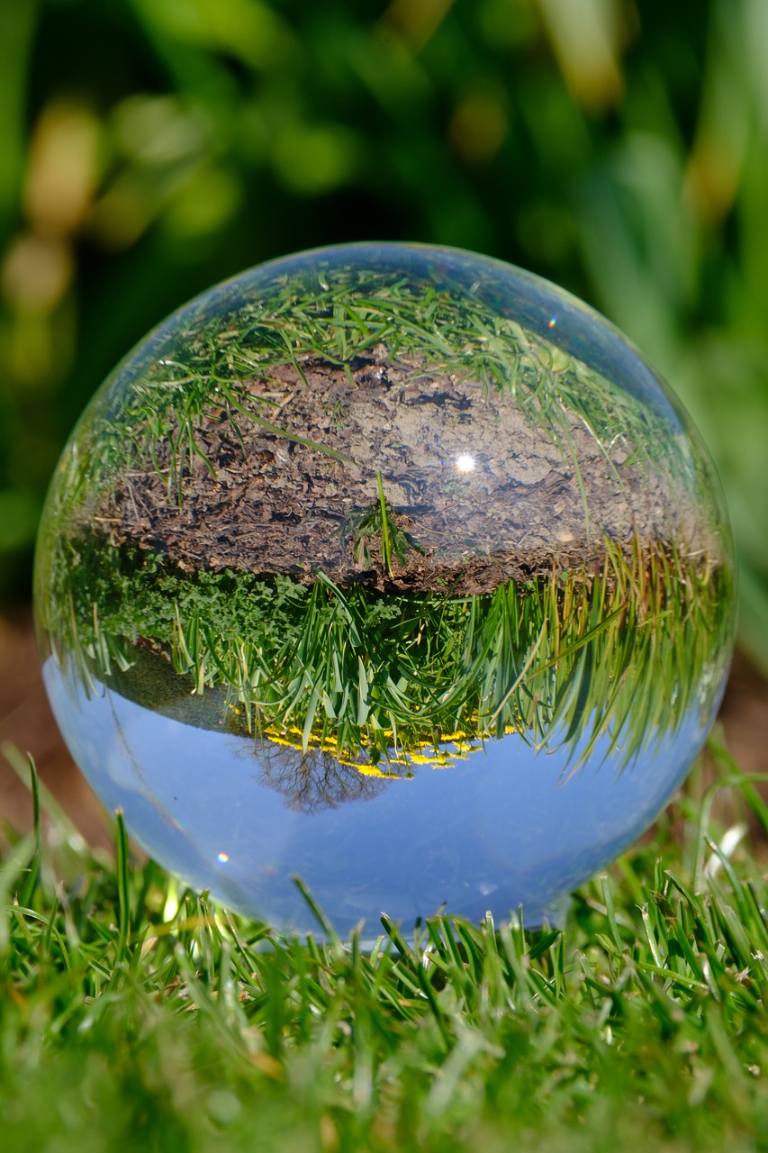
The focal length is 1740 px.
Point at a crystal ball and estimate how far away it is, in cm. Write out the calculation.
Location: (387, 589)
Edges: (36, 567), (734, 612)
Apparent size = √((734 − 36)² + (612 − 567)²) = 699 px
True size ≈ 8.0 cm
Depth = focal length × true size / apparent size = 1740 × 8.0 / 699 = 19.9 cm
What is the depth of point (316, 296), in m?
0.21
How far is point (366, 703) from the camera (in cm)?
19.3
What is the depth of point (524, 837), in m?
0.20
